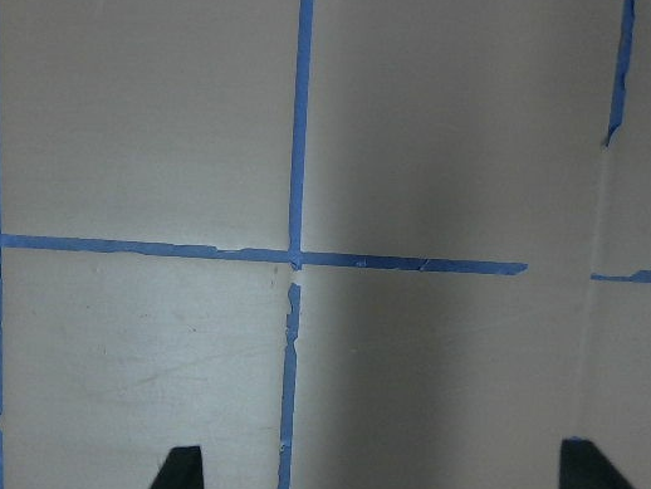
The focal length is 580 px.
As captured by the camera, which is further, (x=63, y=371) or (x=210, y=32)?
(x=63, y=371)

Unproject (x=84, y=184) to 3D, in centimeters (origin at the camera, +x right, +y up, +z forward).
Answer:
(-19.0, 4.8, 46.3)

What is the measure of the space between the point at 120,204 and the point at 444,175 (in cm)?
25.8

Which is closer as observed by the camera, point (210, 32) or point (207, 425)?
point (210, 32)

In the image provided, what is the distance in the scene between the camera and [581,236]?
462mm

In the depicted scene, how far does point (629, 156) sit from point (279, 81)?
0.916 feet

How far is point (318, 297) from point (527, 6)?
0.276 m

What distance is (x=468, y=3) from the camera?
0.442 metres

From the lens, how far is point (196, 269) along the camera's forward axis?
0.470m

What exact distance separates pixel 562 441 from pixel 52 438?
426 millimetres

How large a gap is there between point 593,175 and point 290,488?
1.168ft

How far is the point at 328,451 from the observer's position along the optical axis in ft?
1.599

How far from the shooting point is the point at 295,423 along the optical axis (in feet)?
1.590

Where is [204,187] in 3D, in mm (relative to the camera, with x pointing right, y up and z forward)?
(-96, 45, 462)

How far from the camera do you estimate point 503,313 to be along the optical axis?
47.1 centimetres

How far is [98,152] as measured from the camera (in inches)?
18.10

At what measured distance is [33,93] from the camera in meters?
0.455

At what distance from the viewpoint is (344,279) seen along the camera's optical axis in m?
0.469

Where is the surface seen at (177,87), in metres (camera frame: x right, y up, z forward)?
(-0.114, 0.122, 0.453)

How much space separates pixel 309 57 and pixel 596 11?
22.1 centimetres
